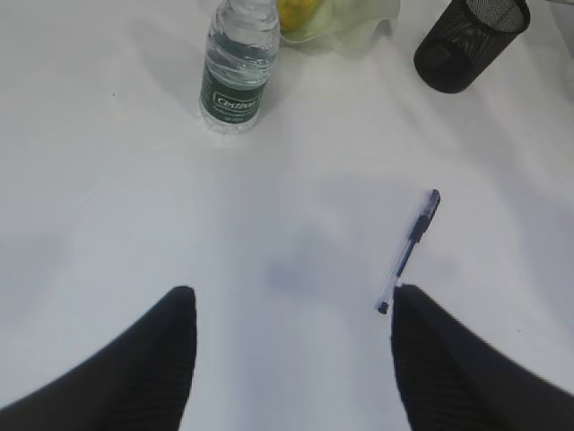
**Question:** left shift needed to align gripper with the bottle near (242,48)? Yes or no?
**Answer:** Yes.

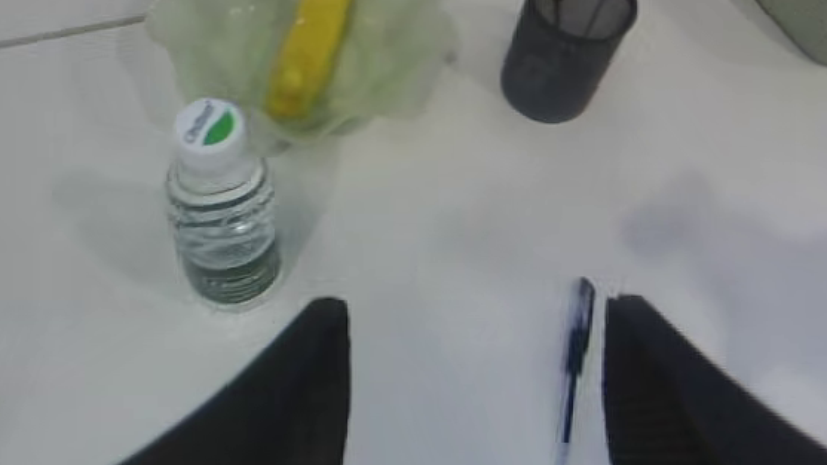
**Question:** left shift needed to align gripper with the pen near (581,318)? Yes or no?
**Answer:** No.

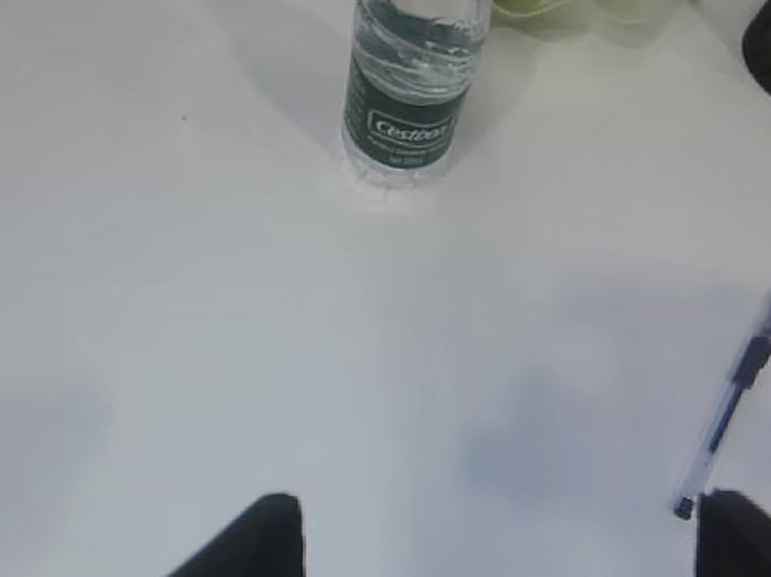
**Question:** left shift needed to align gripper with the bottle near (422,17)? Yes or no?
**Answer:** Yes.

